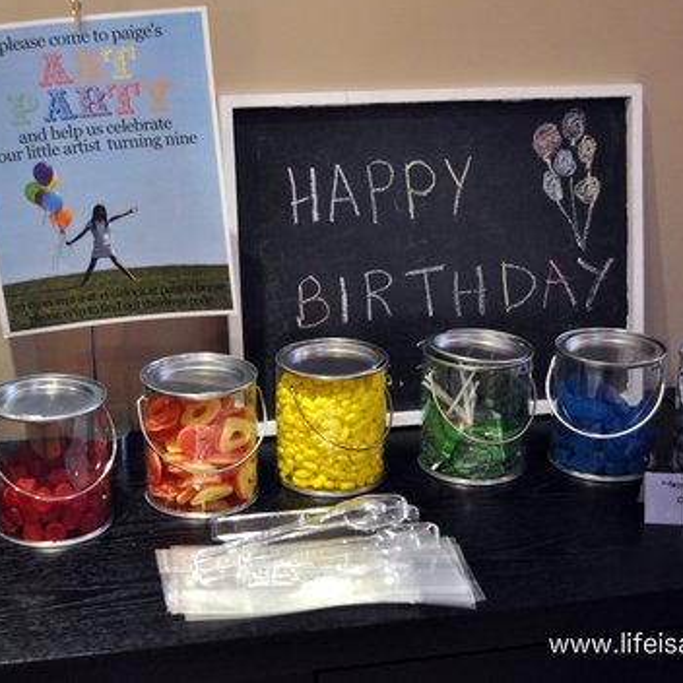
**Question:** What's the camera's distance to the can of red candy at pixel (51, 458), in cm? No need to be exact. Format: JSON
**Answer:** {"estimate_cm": 127}

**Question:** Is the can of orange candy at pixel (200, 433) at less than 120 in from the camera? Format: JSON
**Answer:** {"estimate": true}

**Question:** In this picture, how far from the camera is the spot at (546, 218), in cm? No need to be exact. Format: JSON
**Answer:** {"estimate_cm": 146}

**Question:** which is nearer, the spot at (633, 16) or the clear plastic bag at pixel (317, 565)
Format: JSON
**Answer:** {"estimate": "clear plastic bag at pixel (317, 565)"}

